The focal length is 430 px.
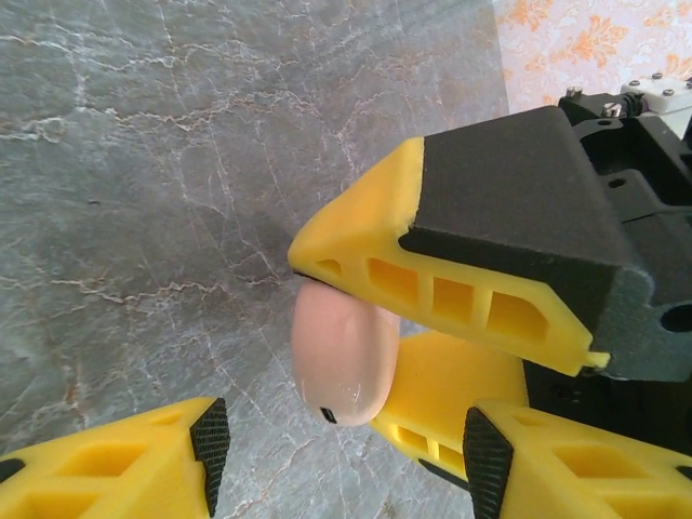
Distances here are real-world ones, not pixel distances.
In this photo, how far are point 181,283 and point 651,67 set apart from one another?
55.6cm

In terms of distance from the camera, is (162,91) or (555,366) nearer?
(555,366)

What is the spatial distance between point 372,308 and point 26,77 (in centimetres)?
9.6

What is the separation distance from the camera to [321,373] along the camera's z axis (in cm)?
9.7

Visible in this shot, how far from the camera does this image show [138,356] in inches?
4.36

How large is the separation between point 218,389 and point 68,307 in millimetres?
49

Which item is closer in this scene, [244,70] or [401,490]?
[244,70]

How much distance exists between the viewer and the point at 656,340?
0.210 ft

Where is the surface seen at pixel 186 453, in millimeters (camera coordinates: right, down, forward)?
(-27, 34, 73)

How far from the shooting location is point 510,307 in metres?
0.079

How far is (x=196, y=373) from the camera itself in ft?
0.406

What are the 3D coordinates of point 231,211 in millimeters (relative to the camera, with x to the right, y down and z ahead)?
(-36, -16, 142)

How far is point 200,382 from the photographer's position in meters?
0.124

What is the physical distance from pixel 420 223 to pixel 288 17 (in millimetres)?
147

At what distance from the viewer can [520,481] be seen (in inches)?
2.61

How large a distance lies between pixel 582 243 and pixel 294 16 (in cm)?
16.8

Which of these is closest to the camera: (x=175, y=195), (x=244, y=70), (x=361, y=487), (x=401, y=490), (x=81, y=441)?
(x=81, y=441)

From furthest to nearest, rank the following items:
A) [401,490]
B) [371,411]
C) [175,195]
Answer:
[401,490] > [175,195] > [371,411]

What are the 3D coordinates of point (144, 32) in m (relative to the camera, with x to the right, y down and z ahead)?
(-0.058, -0.067, 0.123)

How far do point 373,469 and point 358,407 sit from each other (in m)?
0.106

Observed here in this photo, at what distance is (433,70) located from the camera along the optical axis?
1.008 ft

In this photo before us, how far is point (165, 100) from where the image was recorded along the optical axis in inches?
4.97

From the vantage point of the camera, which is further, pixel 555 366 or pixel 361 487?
pixel 361 487
